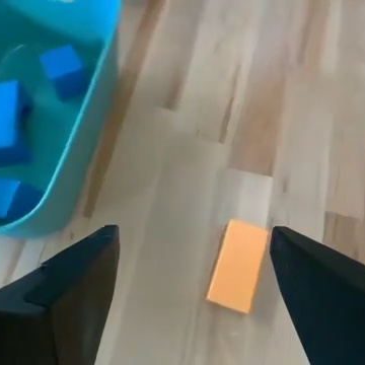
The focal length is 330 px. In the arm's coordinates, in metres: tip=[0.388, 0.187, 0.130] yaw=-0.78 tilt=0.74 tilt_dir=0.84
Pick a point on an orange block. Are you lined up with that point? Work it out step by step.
Orange block: at (239, 266)
Going straight down, the gripper lands at: (194, 285)
Gap right in the image ≈ 0.031 m
Gap up in the image ≈ 0.011 m
Image right, in the arm's axes = (cos(yaw), sin(yaw)) = (cos(-0.78), sin(-0.78)) = (0.711, -0.703)
Image up, in the arm's axes = (-sin(yaw), cos(yaw)) = (0.703, 0.711)
Move = gap right × image right + gap up × image up = 0.031 × (0.711, -0.703) + 0.011 × (0.703, 0.711) = (0.030, -0.014) m
Target = tip + move = (0.388, 0.187) + (0.030, -0.014) = (0.418, 0.173) m
Length of the move = √(0.030² + (-0.014)²) = 0.033 m
Lined up (within 0.02 m)? 0.033 ≥ 0.02, so no
